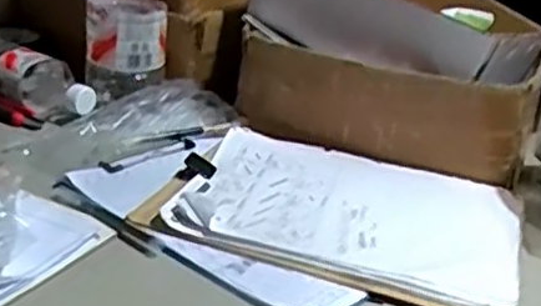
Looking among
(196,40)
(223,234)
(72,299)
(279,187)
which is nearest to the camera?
(72,299)

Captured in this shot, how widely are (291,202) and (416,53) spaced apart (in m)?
0.217

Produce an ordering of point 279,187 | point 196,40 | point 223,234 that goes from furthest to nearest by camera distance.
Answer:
point 196,40
point 279,187
point 223,234

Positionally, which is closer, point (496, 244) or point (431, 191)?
point (496, 244)

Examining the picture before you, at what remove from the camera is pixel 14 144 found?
0.828 meters

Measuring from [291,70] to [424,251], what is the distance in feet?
0.820

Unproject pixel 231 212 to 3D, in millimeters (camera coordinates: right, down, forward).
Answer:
(-34, 52, 677)

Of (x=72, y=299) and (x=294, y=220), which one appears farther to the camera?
(x=294, y=220)

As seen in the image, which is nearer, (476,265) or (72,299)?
(72,299)

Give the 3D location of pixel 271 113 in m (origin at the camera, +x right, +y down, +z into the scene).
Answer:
(0.001, -0.044, 0.848)

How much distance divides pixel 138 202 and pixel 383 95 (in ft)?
0.865

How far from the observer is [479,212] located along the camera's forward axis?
0.734 m

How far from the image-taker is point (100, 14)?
2.627ft

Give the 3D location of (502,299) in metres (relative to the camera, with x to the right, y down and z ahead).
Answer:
(0.183, 0.115, 0.610)

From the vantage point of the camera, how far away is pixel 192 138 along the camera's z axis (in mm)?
822

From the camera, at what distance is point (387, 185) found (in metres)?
0.762

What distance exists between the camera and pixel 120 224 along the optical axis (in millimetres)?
667

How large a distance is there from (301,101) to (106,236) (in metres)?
0.272

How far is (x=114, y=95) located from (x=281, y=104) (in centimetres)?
18.6

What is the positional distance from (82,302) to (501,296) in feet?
1.062

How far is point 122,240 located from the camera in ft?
2.122

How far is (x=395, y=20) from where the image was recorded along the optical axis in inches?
31.80

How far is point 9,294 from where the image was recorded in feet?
1.861
